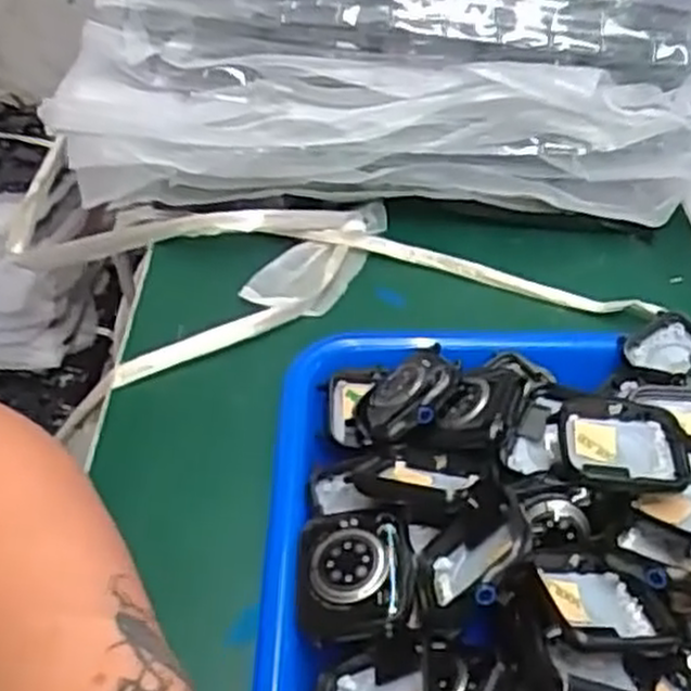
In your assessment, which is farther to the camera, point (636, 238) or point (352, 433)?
point (636, 238)

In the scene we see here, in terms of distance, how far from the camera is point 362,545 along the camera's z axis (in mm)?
286

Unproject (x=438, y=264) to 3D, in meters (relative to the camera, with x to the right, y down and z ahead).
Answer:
(0.049, -0.043, 0.444)

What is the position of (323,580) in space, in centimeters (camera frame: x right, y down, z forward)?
(-0.6, 7.5, 28.1)

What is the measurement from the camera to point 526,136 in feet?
1.388

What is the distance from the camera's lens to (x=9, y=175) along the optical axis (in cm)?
95.4

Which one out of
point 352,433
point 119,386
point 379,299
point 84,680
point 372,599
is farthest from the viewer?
point 379,299

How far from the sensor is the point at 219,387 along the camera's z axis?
0.392 metres

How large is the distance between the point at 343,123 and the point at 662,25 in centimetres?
16.0

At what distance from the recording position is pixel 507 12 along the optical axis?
1.241ft

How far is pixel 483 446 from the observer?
31.1 cm

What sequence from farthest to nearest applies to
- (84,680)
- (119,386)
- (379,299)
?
1. (379,299)
2. (119,386)
3. (84,680)

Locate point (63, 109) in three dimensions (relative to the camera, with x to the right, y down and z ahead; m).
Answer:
(-0.136, -0.115, 0.422)

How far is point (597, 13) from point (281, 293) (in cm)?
20.1

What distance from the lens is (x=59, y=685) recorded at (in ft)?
0.696

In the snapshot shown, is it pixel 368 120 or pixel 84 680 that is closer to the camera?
pixel 84 680

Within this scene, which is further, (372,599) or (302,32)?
(302,32)

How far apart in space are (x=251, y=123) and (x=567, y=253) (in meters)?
0.183

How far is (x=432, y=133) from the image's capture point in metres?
0.427

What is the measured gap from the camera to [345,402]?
0.356 metres

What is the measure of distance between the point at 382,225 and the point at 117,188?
140 millimetres

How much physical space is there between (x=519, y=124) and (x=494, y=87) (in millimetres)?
25

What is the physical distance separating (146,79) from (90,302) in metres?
0.741
